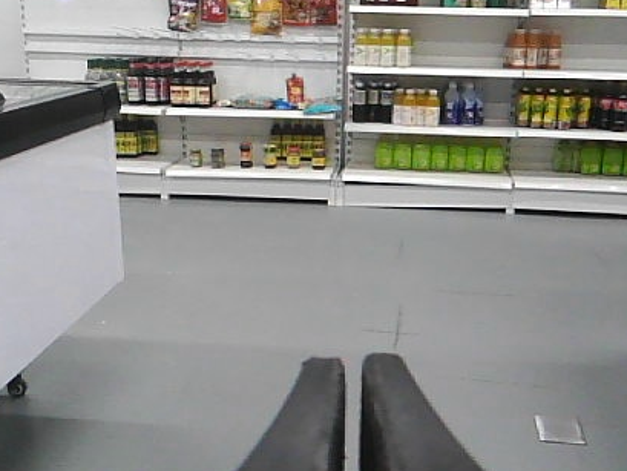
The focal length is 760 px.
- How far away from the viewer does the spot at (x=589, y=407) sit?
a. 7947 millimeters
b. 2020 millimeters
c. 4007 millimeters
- b
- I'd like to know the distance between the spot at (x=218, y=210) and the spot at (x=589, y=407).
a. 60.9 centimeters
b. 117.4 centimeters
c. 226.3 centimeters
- c
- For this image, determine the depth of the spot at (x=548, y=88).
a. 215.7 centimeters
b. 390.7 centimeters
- b
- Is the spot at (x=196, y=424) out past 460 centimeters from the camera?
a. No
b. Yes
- a
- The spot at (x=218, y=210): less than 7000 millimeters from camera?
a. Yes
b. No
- a
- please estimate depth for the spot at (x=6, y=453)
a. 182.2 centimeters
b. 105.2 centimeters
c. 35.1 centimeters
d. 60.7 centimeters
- a
